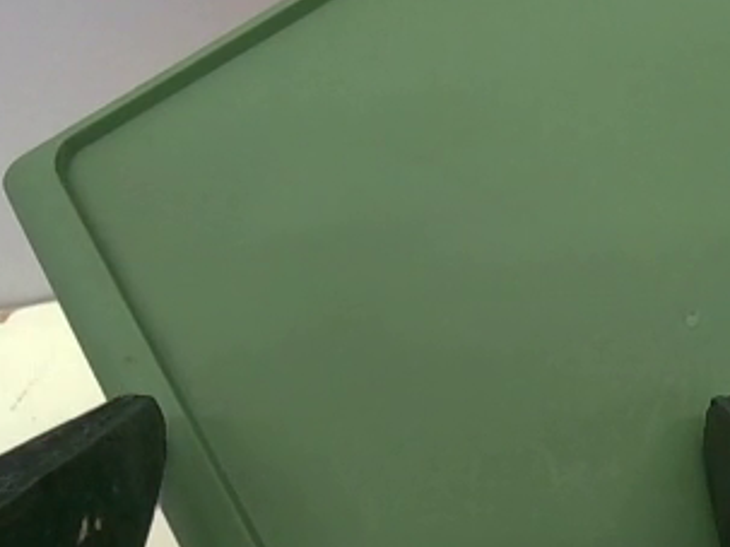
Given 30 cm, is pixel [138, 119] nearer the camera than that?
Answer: yes
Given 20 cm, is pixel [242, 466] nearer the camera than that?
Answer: yes
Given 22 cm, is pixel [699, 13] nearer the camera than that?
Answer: yes
